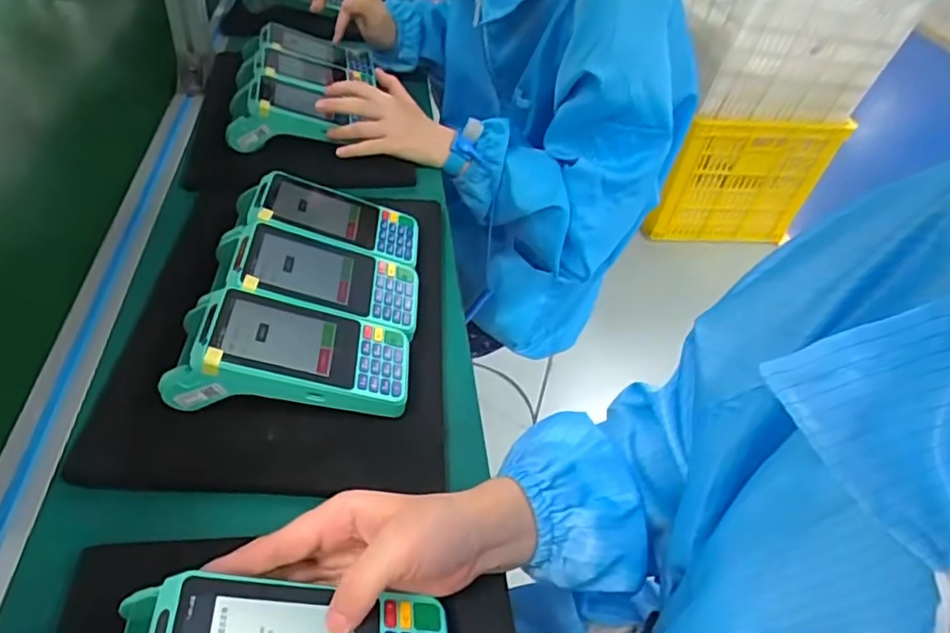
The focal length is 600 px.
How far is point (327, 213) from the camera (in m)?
0.531
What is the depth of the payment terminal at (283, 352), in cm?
45.3
